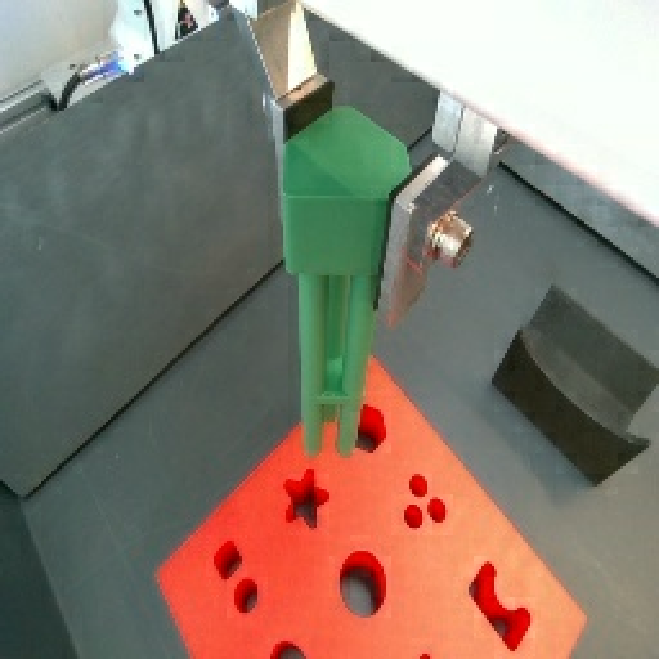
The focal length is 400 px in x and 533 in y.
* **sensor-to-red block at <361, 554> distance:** 31.8 centimeters
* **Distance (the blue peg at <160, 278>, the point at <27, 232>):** not found
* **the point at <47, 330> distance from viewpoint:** 37.5 centimeters
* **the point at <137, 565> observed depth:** 35.4 centimeters
